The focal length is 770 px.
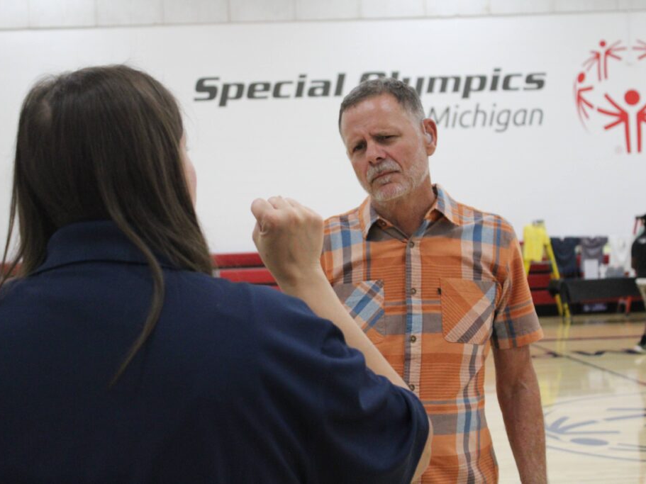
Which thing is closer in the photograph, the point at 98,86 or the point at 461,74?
the point at 98,86

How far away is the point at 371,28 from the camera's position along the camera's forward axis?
1438cm

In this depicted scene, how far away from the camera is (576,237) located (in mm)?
13869

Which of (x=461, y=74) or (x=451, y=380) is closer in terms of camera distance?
(x=451, y=380)

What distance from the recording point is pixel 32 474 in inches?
31.7

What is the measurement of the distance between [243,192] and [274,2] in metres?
3.58

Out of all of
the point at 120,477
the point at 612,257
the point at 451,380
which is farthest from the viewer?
the point at 612,257

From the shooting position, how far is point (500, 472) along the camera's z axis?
4.97 m

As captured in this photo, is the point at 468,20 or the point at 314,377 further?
the point at 468,20

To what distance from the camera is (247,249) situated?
47.3 feet

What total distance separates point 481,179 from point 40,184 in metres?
13.8

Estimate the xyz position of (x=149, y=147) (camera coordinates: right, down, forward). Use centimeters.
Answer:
(-20, -11, 88)

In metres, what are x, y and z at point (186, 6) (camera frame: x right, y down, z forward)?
(-2.51, -4.35, 14.15)

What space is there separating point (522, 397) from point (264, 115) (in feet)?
41.4

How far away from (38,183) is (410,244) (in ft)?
4.44

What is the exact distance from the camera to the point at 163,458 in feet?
2.62

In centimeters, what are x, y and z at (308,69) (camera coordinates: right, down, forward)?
(-26, -323, 1433)

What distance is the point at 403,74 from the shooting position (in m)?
14.4

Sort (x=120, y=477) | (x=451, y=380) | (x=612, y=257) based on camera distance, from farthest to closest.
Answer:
(x=612, y=257) → (x=451, y=380) → (x=120, y=477)

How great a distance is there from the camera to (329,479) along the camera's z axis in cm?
89

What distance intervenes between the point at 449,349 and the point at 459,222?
36 cm

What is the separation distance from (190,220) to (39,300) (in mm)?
188

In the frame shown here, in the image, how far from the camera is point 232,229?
46.3ft
